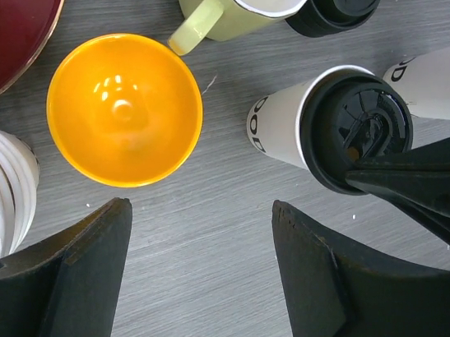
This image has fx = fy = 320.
### Right or left: which way to slide the gripper toward the orange bowl @ <126, 107>?
Left.

### Quick one: depth of the orange bowl @ <126, 107>, in inches?
10.5 inches.

